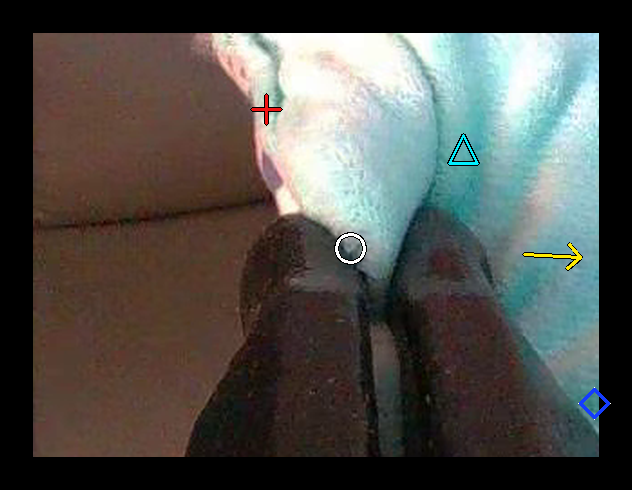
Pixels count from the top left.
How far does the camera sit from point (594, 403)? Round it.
Somewhere near 10 centimeters.

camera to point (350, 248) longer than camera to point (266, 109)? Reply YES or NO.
NO

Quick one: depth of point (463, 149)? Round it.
Estimated at 11 centimeters.

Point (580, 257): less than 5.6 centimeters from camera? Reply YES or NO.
NO

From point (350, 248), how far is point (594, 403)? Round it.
4 centimeters

